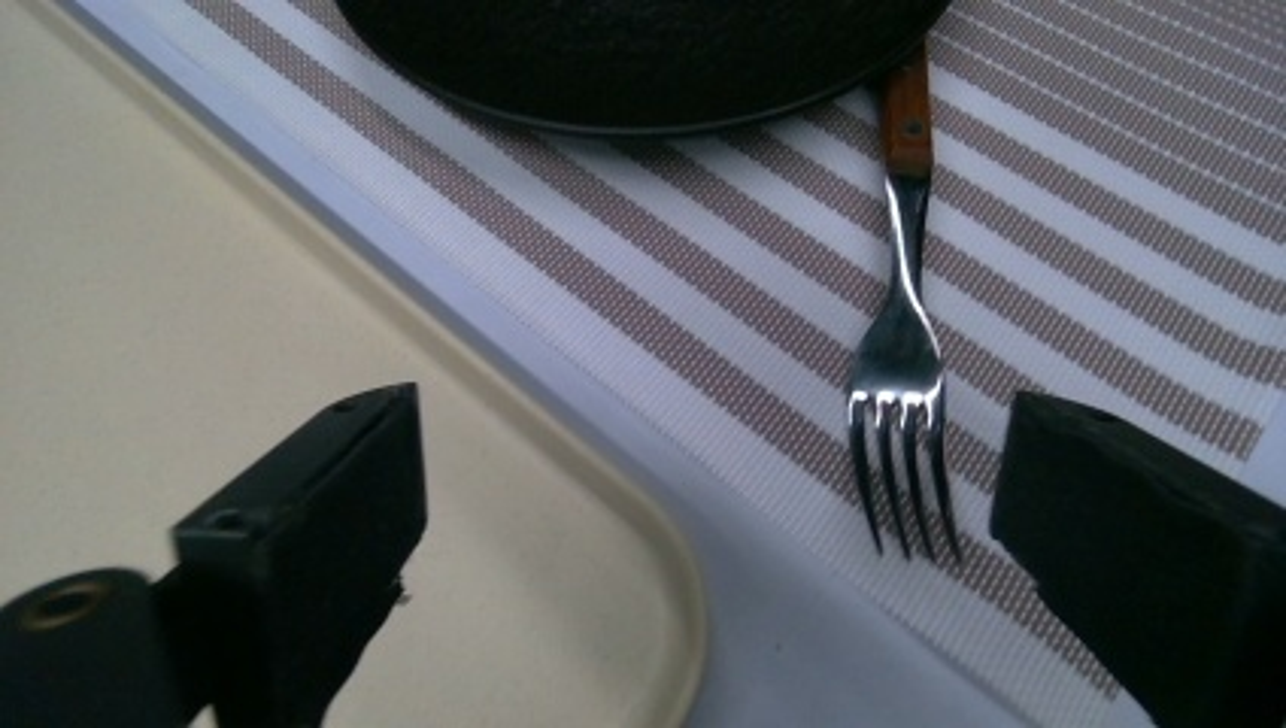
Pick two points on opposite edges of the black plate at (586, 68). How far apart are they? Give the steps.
Actual size: about 13.6 cm
Edges: (395, 68), (884, 68)
Size in pixels = 884 - 395 = 489 px
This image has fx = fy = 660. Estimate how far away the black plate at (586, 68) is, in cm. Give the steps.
Distance = focal length * actual size / size in pixels = 660 * 13.6 / 489 = 18.4 cm
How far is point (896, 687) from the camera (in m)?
0.145
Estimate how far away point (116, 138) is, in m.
0.203
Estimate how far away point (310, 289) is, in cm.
18.1
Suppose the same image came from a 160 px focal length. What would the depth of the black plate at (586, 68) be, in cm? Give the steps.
Distance = focal length * actual size / size in pixels = 160 * 13.6 / 489 = 4.4 cm
